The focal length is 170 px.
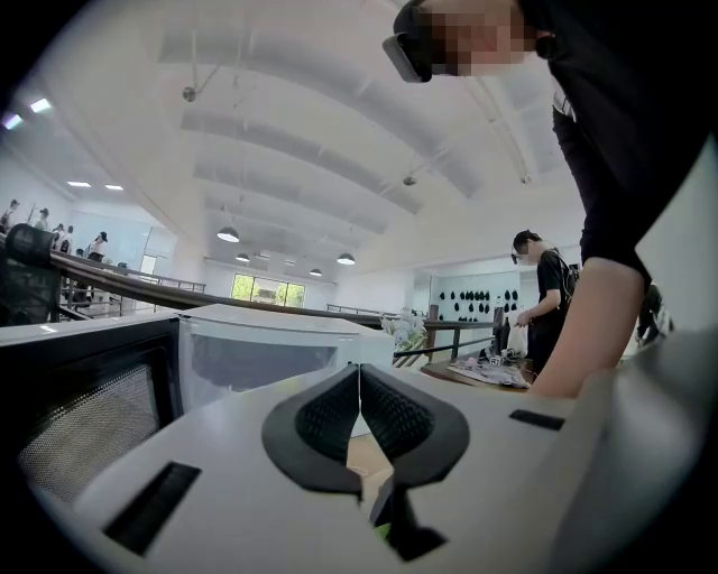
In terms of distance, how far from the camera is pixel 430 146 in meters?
2.118

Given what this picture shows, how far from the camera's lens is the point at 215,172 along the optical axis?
103.84 inches

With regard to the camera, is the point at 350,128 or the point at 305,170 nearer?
the point at 350,128

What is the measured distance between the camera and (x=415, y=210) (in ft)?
12.589

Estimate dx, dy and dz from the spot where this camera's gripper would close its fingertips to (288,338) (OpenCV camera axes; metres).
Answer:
(-0.133, 0.043, 0.177)

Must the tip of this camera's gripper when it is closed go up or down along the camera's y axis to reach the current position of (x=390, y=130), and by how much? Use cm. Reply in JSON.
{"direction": "up", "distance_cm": 222.9}

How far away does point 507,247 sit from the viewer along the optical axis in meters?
2.368

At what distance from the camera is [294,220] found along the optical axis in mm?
4531

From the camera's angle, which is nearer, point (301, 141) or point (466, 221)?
point (301, 141)

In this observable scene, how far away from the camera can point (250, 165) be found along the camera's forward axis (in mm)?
2696

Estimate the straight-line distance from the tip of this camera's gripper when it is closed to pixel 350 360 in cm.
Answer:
25.5

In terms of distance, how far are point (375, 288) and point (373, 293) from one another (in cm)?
16.0

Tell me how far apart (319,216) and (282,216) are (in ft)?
3.560

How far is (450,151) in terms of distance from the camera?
2.105 m

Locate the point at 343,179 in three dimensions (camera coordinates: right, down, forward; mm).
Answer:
(-300, -2202, 3225)

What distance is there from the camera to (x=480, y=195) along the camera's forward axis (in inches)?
108.17

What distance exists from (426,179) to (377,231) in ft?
7.126

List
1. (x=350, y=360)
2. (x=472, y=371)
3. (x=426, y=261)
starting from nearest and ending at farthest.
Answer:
(x=350, y=360), (x=472, y=371), (x=426, y=261)

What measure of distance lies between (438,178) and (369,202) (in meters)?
1.650

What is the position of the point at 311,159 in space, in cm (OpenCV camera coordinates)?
(-85.9, -229.9, 264.7)

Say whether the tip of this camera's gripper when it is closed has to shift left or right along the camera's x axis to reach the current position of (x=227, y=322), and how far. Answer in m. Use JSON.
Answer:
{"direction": "left", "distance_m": 0.228}

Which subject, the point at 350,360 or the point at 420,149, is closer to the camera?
the point at 350,360

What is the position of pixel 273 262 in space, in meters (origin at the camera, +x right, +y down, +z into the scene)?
(-2.975, -0.767, 5.565)

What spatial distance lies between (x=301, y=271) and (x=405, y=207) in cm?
405.8

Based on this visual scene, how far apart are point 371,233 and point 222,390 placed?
5168mm

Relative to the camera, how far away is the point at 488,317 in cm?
394.8

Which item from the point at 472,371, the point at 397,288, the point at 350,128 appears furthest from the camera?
the point at 397,288
